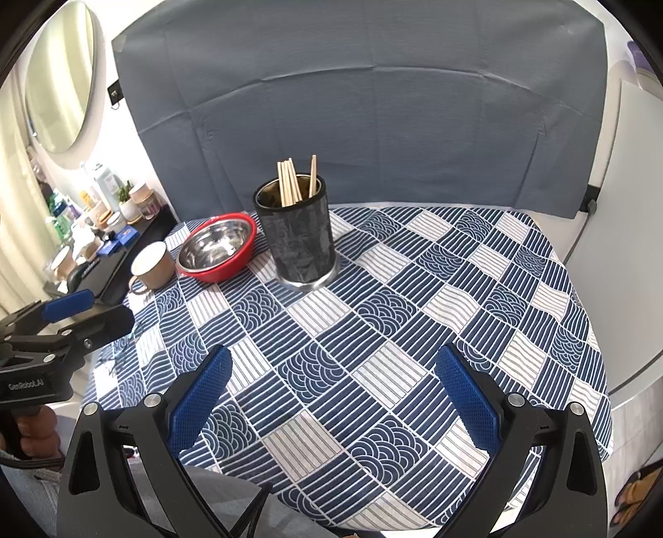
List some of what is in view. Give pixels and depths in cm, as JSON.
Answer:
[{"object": "beige mug", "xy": [152, 265], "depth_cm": 43.2}, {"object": "black cylindrical holder", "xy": [299, 240], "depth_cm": 35.3}]

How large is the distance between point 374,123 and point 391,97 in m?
0.063

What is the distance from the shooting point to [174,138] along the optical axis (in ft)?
1.505

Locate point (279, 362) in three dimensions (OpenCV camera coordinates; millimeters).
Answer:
(-73, 122, 342)

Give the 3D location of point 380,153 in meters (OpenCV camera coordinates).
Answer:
(0.101, -0.248, 0.468)

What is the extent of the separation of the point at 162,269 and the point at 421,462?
56.4 cm

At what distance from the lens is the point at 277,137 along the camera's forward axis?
0.460 metres

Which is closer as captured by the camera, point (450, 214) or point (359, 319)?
point (359, 319)

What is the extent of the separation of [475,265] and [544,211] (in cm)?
33.5

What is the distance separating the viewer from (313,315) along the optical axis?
1.281 feet

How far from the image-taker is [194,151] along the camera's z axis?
1.605 feet

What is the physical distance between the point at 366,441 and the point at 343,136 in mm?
511

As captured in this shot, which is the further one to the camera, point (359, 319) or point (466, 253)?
point (466, 253)

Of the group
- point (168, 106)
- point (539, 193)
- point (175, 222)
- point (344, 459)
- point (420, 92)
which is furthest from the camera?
point (175, 222)

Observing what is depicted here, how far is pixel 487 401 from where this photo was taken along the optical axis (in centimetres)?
6.6

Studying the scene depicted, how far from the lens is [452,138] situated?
41.2cm

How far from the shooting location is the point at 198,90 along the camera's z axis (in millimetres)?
371

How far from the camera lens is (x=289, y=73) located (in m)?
0.353
